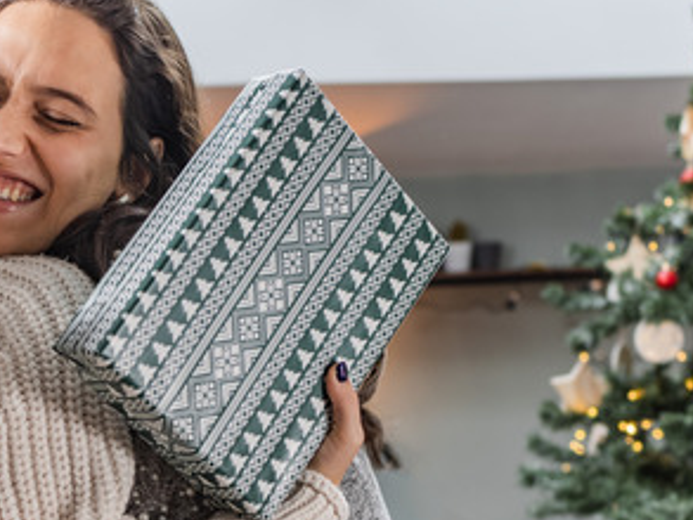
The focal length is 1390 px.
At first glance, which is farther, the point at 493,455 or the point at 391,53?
the point at 493,455

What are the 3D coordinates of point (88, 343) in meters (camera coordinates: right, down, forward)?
(-0.17, 0.06, 0.93)

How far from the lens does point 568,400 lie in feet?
10.4

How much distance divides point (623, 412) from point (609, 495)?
7.7 inches

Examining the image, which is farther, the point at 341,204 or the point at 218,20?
the point at 218,20

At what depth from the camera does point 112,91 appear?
1.18m

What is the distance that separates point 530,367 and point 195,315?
409 centimetres

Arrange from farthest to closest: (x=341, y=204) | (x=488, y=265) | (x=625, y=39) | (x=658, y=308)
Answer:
(x=488, y=265), (x=625, y=39), (x=658, y=308), (x=341, y=204)

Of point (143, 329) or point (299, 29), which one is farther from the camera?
point (299, 29)

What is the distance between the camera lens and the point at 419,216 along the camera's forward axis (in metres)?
1.16

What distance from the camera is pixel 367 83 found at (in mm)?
3564

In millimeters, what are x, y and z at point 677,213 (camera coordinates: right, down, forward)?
(700, -96, 3113)

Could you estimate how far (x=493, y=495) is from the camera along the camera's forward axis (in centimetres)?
492

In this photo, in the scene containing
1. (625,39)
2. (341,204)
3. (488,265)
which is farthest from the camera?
(488,265)

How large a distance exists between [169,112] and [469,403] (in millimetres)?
3777

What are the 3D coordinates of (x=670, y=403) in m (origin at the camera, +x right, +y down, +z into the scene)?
(0.69, 0.31, 3.12)

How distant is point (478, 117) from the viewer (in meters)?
4.05

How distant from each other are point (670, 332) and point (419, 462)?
1.95 metres

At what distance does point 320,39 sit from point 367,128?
1.92 feet

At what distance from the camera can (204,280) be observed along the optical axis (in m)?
1.00

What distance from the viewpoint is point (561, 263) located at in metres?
4.86

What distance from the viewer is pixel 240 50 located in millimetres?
3439

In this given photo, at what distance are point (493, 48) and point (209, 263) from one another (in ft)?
8.95
